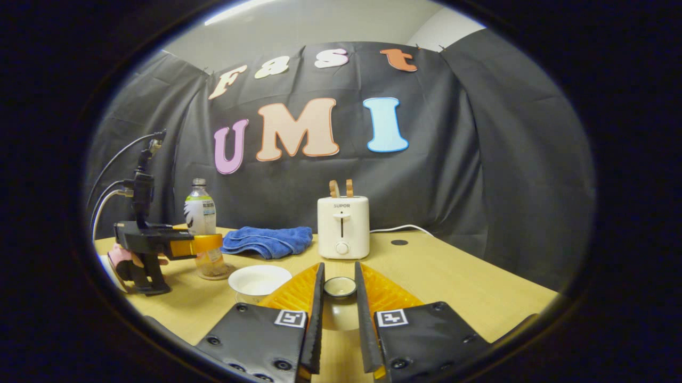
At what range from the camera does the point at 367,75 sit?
705mm

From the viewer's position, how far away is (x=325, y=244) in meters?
0.43

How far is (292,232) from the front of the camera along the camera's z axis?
0.58 metres

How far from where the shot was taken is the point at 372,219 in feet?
2.41

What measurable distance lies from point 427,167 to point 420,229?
314mm

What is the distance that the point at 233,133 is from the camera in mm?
799

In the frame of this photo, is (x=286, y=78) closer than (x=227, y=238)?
No

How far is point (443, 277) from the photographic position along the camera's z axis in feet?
0.90

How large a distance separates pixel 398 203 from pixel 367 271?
63.0 cm

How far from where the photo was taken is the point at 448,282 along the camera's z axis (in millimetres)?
246

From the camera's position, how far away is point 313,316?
0.217 ft

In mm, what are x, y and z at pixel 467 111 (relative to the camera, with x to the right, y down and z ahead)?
(669, -501, 611)

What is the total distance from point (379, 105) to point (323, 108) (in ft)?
0.91

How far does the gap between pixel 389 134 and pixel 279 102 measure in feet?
1.99

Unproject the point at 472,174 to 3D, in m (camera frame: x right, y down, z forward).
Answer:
(0.642, -0.117, 0.647)

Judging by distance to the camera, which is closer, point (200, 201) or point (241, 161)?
point (200, 201)

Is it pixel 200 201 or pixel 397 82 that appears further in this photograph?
pixel 397 82

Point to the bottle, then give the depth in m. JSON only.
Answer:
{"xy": [201, 215], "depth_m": 0.241}
